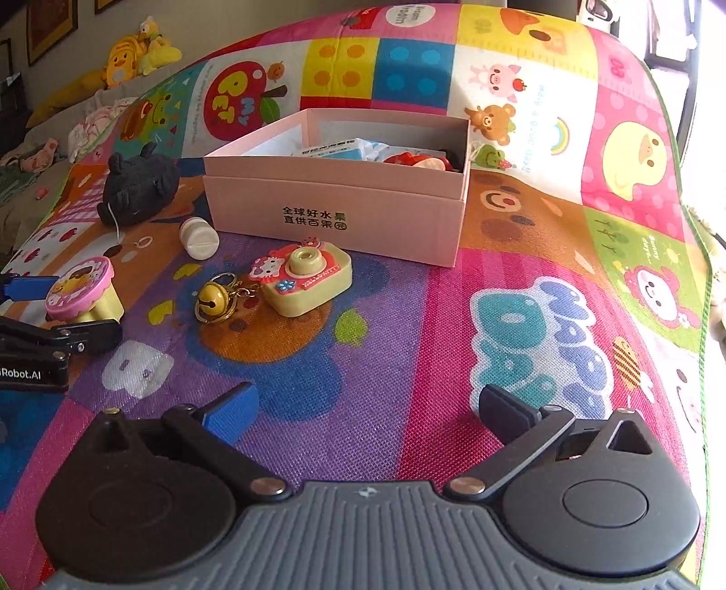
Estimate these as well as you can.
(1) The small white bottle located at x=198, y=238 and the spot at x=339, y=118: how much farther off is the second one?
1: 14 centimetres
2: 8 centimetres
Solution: 1: 14 centimetres
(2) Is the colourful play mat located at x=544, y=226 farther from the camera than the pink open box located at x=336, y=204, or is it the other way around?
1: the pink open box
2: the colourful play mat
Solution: 2: the colourful play mat
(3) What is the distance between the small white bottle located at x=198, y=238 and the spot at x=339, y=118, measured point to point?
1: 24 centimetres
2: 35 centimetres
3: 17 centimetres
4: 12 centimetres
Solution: 1: 24 centimetres
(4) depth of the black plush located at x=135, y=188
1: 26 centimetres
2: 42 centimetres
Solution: 1: 26 centimetres
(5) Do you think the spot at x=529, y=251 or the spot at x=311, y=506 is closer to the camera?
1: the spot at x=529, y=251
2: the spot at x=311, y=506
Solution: 2: the spot at x=311, y=506
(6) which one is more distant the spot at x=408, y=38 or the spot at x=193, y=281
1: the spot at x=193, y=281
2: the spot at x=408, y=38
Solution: 2: the spot at x=408, y=38
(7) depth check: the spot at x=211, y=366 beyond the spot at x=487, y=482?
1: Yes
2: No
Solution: 1: Yes
